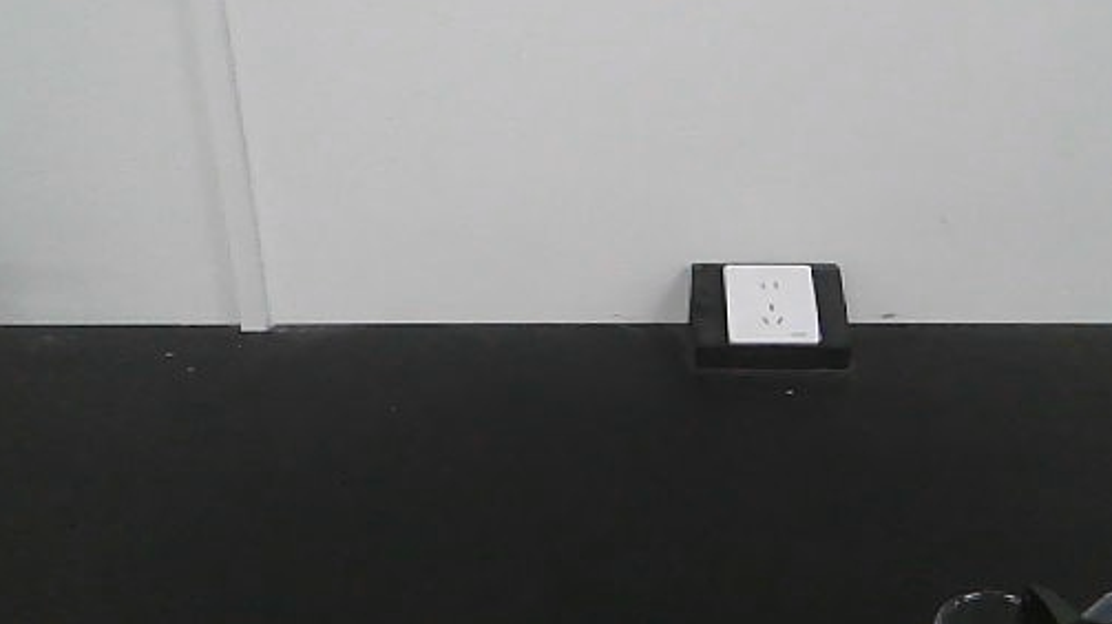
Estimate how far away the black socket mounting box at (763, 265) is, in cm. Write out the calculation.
Edges: (690, 266), (836, 264)
True size ≈ 14.3 cm
Size in the image = √((836 − 690)² + (266 − 264)²) = 146 px
Focal length ≈ 1090 px
Depth = focal length × true size ÷ size in the image = 1090 × 14.3 ÷ 146 = 106.8 cm
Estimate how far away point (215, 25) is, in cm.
96.9
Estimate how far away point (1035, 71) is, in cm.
100.8
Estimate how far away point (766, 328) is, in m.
1.018
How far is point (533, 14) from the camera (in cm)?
97.8
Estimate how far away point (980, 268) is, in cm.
108.1
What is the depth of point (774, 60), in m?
0.993
